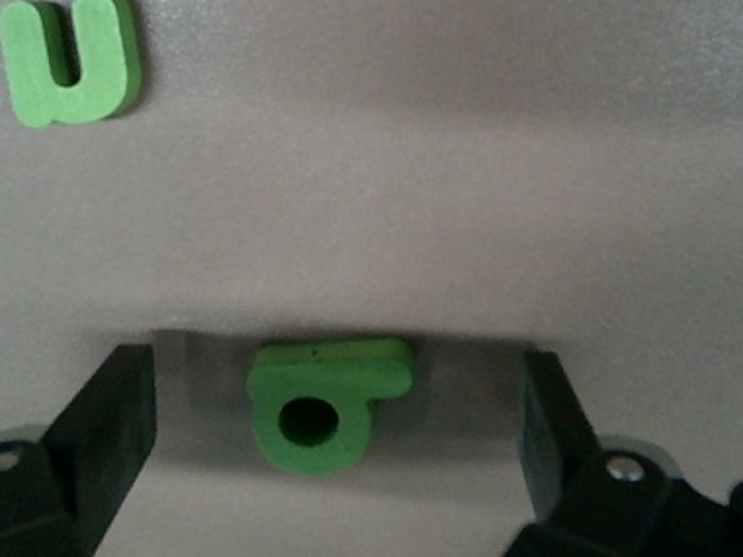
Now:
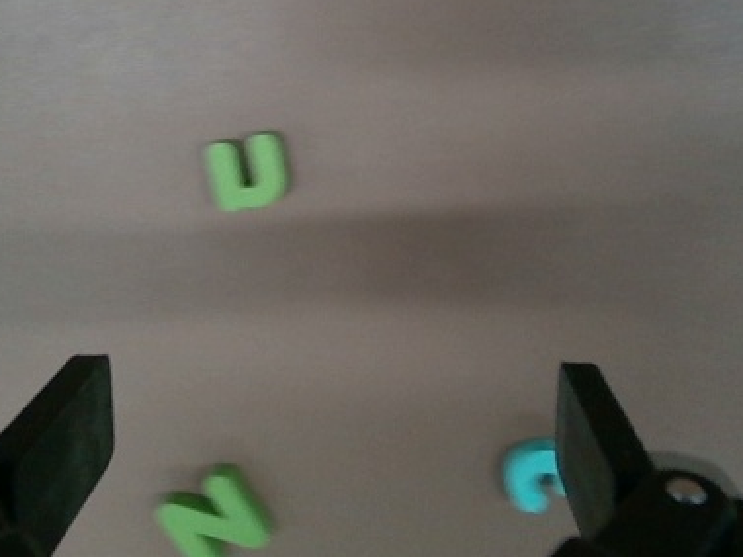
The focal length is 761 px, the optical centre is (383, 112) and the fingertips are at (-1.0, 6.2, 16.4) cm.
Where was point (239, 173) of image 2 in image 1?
[57, 62]
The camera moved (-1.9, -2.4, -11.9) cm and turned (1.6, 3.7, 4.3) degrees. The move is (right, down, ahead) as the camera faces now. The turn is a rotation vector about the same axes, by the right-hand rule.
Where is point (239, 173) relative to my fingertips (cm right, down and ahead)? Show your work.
In image 1: (57, 62)
Lens distortion: small
Without the rotation = (57, 62) rotated by (-1.6, -3.7, -4.3) degrees = (-5, 109)
Disparity in x = -5 − 239 = -244 px
Pixels from centre = -5 − 383 = -388 px
Depth = (focal length × move right − pixels from centre × move ahead) ÷ disparity = (761 × (-1.9) − (-388) × (-11.9)) ÷ (-244) = (-1445.9 − 4617.2) ÷ (-244) = -6063.1 ÷ (-244) = 24.8 cm
Right of the camera = (x − centre x) × depth ÷ focal length = (239 − 383) × 24.8 ÷ 761 = -4.7 cm
Down from the camera = (y − centre y) × depth ÷ focal length = (173 − 112) × 24.8 ÷ 761 = 2.0 cm
Offset = (right, down, depth) − fingertips = (-4.7, 2.0, 24.8) − (-1.0, 6.2, 16.4) = (-3.7, -4.2, 8.4) cm
Between the fingers? no
